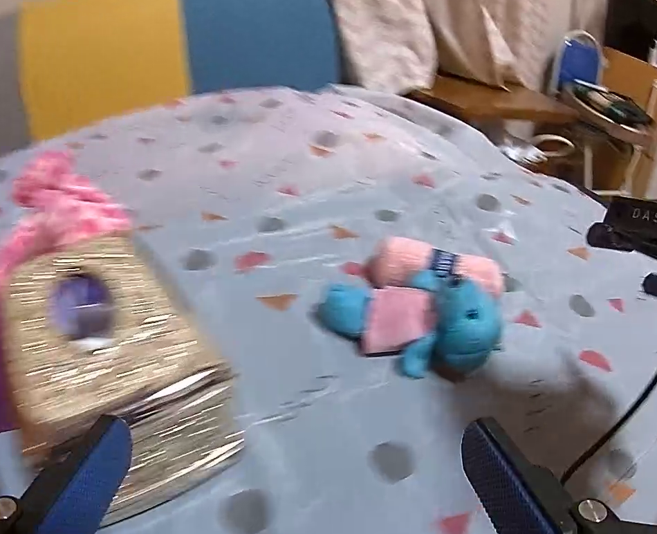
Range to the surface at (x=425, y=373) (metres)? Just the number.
0.327
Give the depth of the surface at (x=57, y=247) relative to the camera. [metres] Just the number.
0.266
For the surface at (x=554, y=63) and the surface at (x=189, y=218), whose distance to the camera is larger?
surface at (x=554, y=63)
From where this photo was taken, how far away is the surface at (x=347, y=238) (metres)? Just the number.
0.470
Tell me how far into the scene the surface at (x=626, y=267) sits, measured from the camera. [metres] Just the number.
0.464
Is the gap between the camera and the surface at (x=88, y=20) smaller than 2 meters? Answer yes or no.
yes
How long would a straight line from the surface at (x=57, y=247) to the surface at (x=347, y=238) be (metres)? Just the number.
0.299
